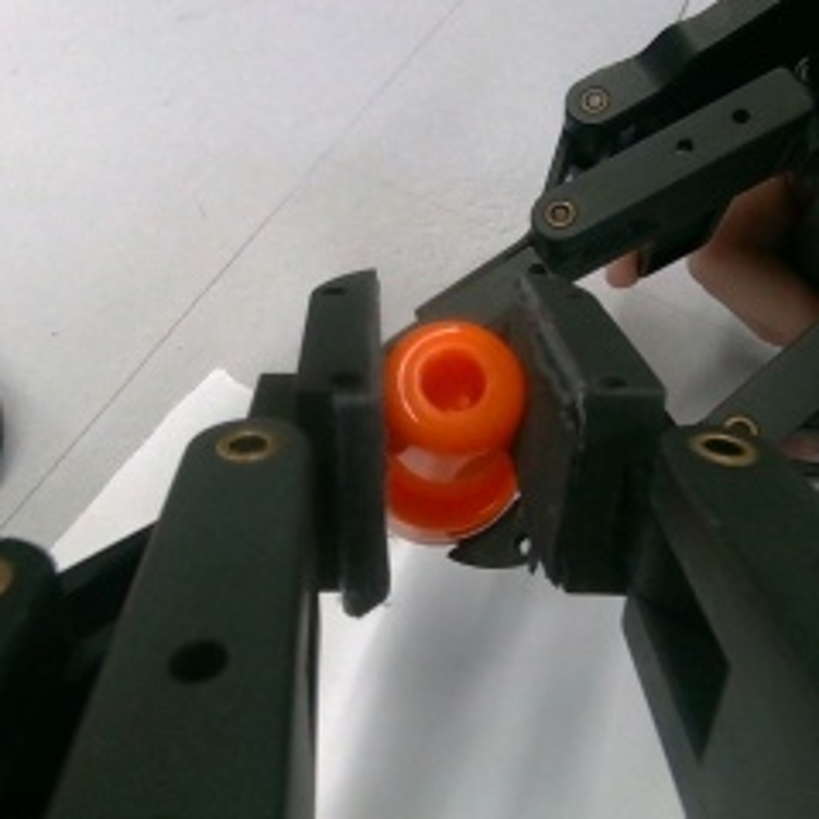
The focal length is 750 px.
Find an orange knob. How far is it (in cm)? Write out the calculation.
Position in the image: (450, 368)
Endpoints: (454, 323), (454, 539)
Span in the image = 539 − 323 = 216 px
Actual span ≈ 3.2 cm
Distance = focal length × actual span / span in the image = 750 × 3.2 / 216 = 11.1 cm
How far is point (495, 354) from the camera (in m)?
0.101
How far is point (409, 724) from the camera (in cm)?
15.8
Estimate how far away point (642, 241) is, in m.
0.134
